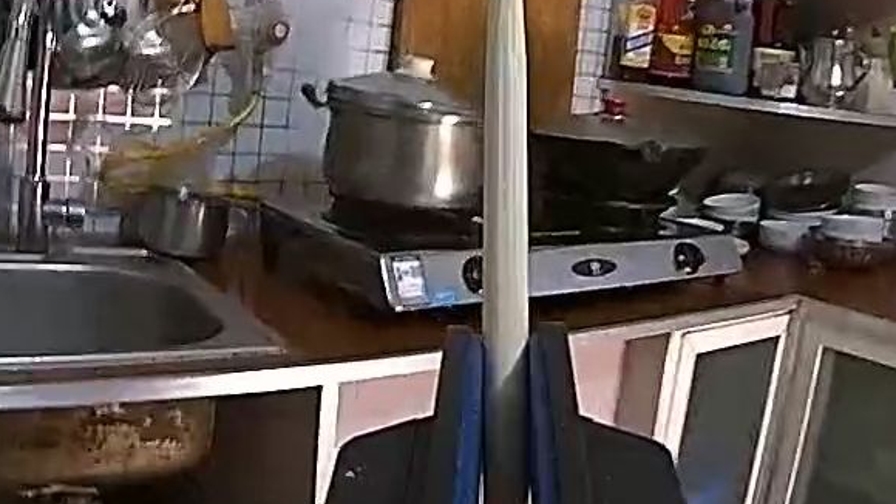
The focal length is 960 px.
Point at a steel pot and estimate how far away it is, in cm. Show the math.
Pixel: (403, 138)
Opposite edges: (384, 73), (417, 210)
Span in pixels = √((417 − 384)² + (210 − 73)²) = 141 px
Actual span ≈ 19.1 cm
Distance from the camera = focal length × actual span ÷ span in pixels = 960 × 19.1 ÷ 141 = 130.0 cm
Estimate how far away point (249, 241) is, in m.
1.428
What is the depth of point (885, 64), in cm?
194.9
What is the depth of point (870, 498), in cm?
147.4
